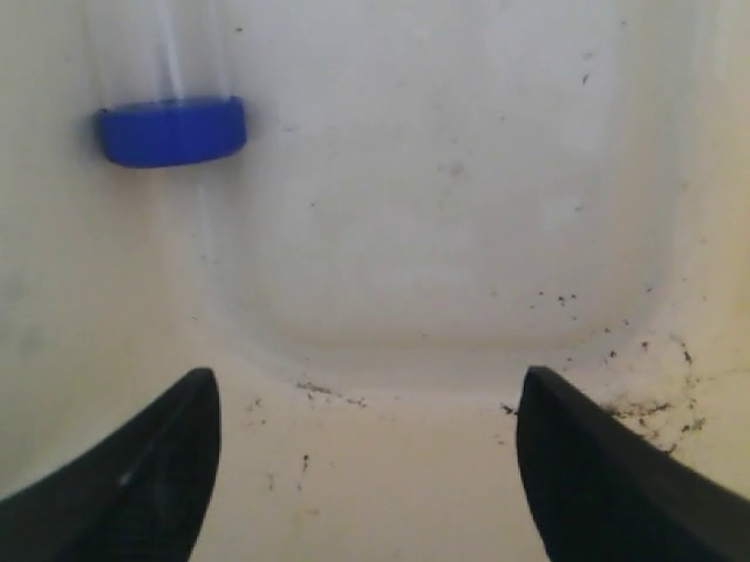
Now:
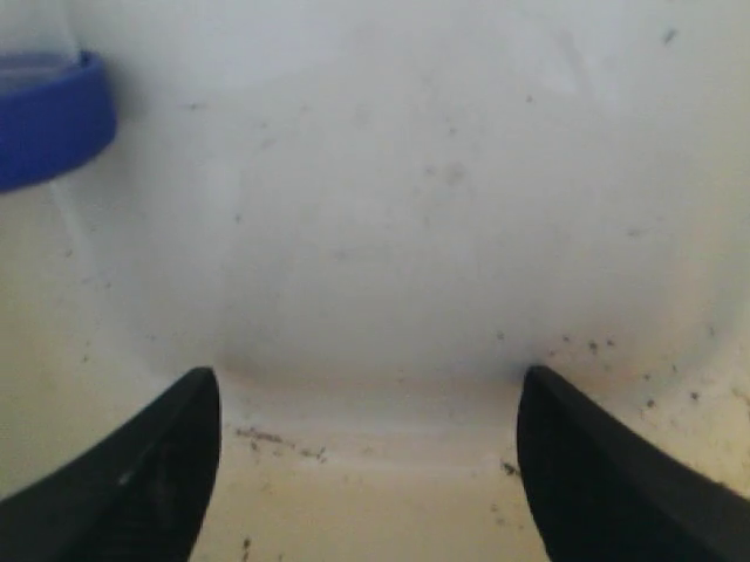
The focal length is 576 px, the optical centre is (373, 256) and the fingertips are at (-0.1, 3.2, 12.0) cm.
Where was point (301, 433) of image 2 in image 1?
[346, 385]
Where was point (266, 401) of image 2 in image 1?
[320, 359]
